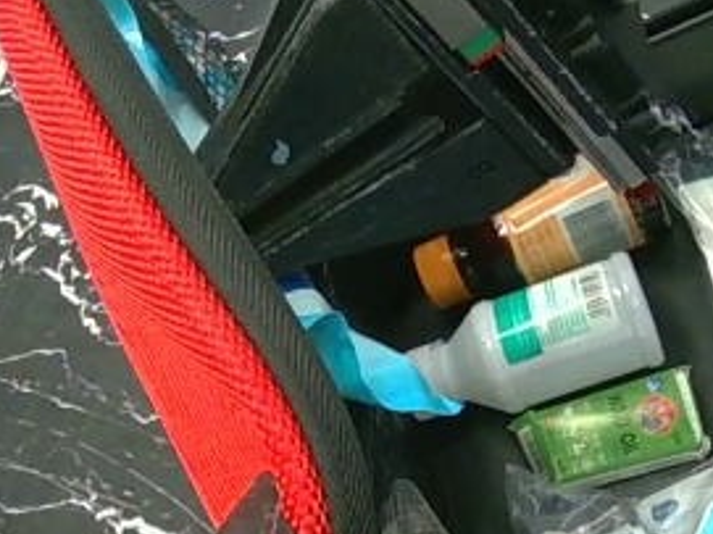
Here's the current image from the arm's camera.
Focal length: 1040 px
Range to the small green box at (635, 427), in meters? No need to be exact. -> It's about 0.38 meters away.
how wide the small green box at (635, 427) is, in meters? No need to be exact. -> Roughly 0.03 meters.
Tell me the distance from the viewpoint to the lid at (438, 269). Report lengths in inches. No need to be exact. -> Roughly 17 inches from the viewpoint.
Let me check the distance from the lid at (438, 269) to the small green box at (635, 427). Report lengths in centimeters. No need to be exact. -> Looks like 10 centimeters.
